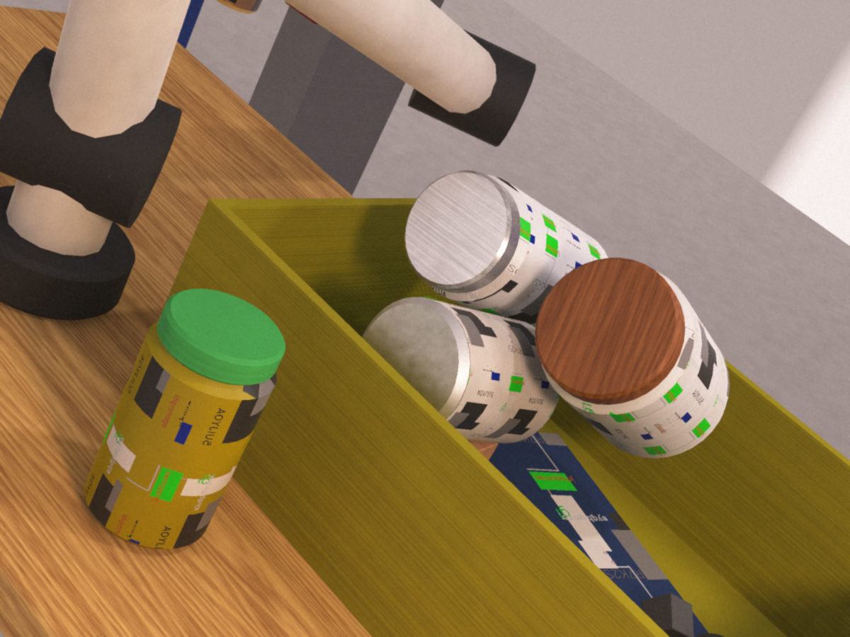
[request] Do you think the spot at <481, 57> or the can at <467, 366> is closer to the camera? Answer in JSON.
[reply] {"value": "can at <467, 366>"}
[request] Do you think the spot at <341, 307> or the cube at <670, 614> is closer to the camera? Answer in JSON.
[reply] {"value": "cube at <670, 614>"}
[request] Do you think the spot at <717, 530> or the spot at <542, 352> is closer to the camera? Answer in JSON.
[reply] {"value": "spot at <542, 352>"}
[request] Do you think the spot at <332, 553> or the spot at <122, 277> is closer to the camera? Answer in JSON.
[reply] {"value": "spot at <332, 553>"}
